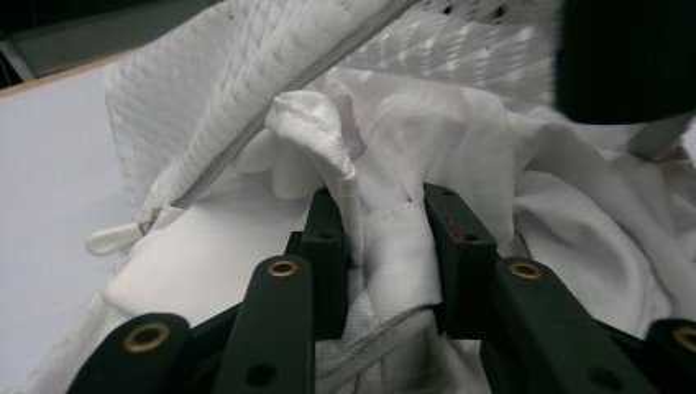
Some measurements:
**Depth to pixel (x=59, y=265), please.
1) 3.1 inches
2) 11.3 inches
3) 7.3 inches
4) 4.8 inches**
3)

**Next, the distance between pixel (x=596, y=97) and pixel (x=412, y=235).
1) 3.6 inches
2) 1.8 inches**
2)

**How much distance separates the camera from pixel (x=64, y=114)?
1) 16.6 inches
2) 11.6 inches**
2)

